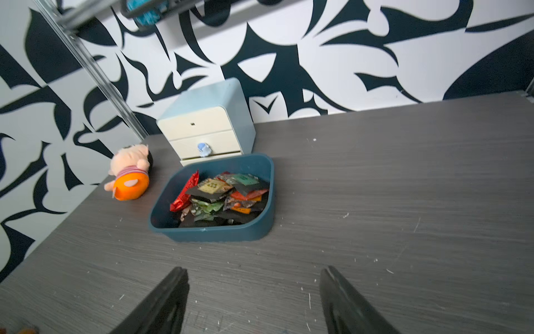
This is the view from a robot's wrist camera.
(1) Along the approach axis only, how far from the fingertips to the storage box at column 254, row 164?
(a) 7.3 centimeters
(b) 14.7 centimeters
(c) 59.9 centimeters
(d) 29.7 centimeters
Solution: d
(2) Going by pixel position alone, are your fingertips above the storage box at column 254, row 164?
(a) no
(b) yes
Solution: a
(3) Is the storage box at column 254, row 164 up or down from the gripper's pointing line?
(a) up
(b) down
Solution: b
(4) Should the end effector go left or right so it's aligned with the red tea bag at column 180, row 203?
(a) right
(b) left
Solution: b
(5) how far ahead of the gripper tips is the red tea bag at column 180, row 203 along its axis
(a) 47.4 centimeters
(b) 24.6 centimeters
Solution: b
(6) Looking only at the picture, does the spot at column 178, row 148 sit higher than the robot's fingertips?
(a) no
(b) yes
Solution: b
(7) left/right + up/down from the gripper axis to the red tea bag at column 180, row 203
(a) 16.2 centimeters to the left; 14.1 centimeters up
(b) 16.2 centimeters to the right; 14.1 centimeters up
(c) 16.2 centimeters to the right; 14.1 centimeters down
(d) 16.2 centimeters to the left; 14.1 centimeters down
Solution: d
